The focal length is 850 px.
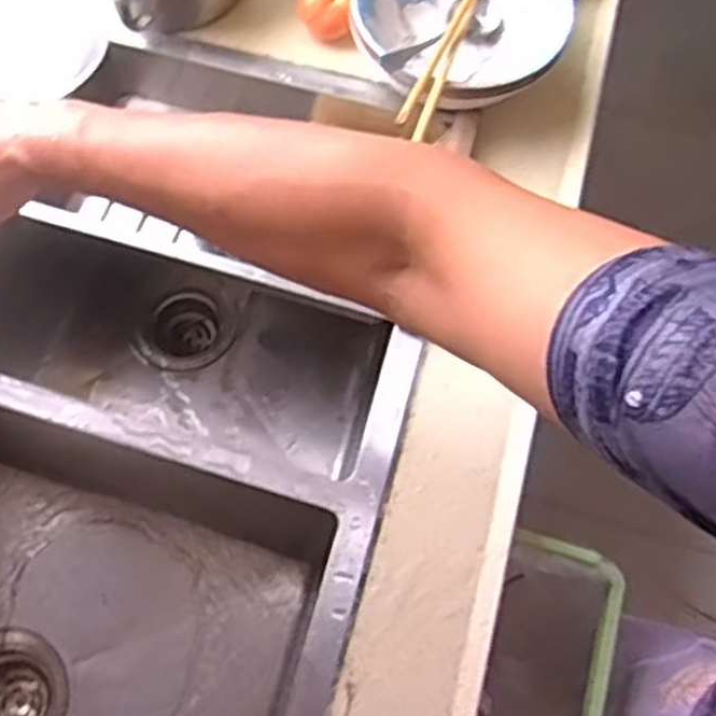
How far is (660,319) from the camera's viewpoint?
24.0cm

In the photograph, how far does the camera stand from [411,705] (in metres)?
0.560

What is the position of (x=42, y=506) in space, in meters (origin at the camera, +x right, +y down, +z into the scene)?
(-0.294, 0.138, 0.776)

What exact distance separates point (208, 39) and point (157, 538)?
45.2 cm

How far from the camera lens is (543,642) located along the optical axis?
841mm

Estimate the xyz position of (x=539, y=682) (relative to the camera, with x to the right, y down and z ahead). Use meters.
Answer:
(0.163, 0.294, 0.822)

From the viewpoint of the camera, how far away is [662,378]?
23.3cm

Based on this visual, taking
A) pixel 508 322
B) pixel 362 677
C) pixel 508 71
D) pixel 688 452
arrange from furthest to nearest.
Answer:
1. pixel 508 71
2. pixel 362 677
3. pixel 508 322
4. pixel 688 452

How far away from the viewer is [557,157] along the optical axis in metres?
0.729

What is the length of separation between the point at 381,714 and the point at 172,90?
0.555 metres

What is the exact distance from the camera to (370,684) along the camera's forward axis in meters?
0.561

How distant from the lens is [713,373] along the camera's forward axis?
0.739 ft

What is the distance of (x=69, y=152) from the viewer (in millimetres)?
391

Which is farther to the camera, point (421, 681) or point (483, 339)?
point (421, 681)

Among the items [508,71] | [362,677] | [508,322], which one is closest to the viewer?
[508,322]

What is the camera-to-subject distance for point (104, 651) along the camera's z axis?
744mm

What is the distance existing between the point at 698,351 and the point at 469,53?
23.00 inches

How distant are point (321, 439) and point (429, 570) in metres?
0.270

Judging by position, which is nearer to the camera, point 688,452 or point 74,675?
point 688,452

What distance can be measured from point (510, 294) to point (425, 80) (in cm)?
40.5

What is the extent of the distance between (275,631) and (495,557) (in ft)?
0.830

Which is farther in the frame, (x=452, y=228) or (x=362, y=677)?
(x=362, y=677)

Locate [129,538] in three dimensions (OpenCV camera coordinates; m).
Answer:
(-0.209, 0.164, 0.770)
